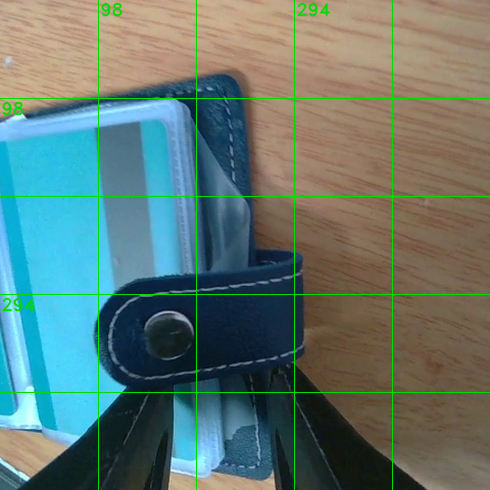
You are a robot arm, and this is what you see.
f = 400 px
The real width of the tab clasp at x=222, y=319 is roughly 20 millimeters.
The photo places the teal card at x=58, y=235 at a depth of 107 millimeters.
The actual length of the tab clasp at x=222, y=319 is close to 41 millimeters.
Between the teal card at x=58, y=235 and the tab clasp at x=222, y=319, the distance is 56 millimeters.
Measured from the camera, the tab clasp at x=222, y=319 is 75 millimeters away.
